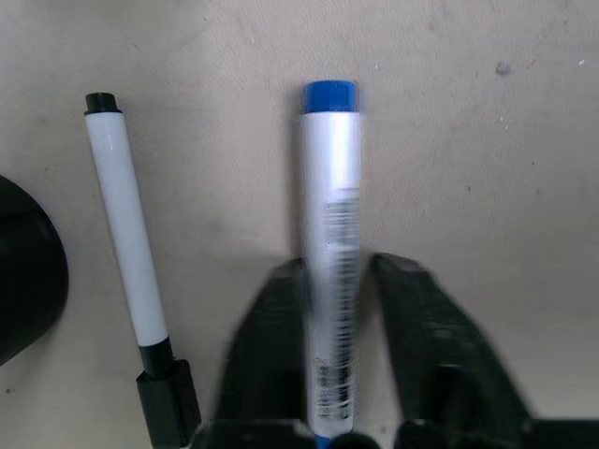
* **depth to the black-capped marker at pixel (129, 267):** 103 millimetres.
* **depth of the blue-capped marker at pixel (328, 252):** 95 millimetres.
* **farther target (the spot at (409, 312), the spot at (541, 98)):** The spot at (541, 98).
* **estimated 3D distance, the blue-capped marker at pixel (328, 252) to the spot at (409, 312):** 27 millimetres.
